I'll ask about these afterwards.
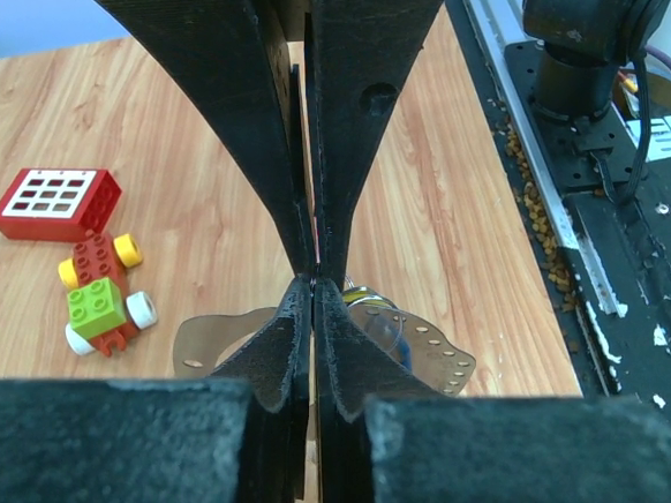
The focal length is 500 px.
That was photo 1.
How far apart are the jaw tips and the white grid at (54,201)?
Roughly 37.8 centimeters.
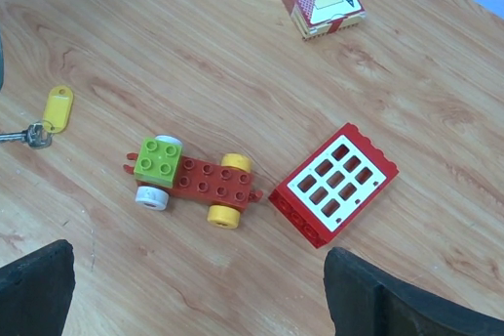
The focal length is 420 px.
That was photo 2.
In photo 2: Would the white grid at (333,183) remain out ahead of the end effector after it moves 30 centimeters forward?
Nope.
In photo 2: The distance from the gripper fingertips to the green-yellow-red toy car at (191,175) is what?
Roughly 20.8 centimeters.
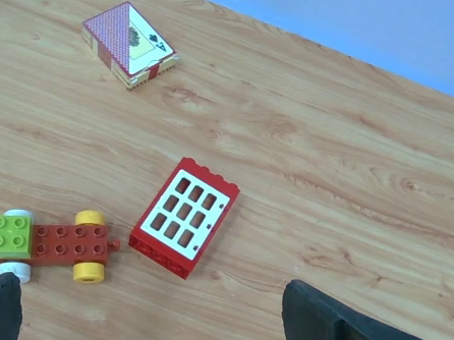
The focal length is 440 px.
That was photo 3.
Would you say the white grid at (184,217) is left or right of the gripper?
Right.
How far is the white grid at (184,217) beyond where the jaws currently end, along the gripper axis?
Roughly 18.6 centimeters.
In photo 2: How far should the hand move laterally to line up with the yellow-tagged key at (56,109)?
Left 14.2 centimeters.
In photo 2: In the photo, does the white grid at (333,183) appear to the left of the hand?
Nope.
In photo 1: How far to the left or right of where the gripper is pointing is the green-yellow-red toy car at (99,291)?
Left 15.6 centimeters.
